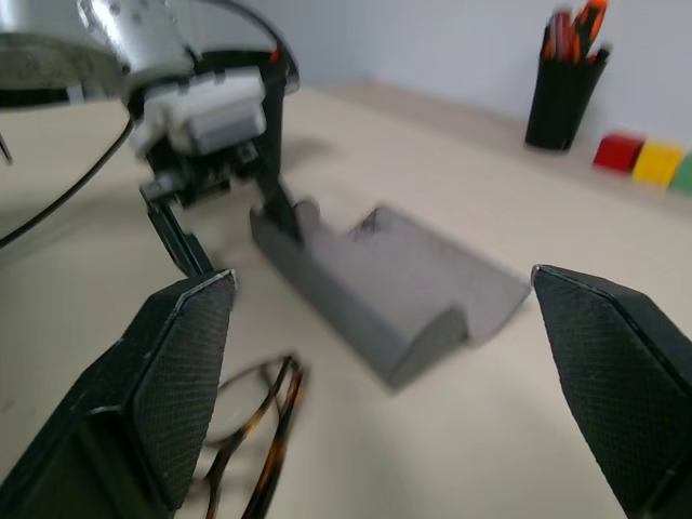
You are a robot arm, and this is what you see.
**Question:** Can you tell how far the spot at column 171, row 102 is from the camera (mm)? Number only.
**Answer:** 224

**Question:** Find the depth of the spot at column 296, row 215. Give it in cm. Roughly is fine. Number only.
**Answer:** 30

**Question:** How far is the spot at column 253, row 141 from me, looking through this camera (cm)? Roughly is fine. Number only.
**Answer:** 26

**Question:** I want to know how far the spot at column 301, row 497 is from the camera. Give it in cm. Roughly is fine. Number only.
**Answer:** 17

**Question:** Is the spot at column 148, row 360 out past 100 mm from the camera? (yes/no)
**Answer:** No

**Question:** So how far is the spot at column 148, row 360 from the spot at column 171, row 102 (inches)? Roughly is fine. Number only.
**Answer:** 8

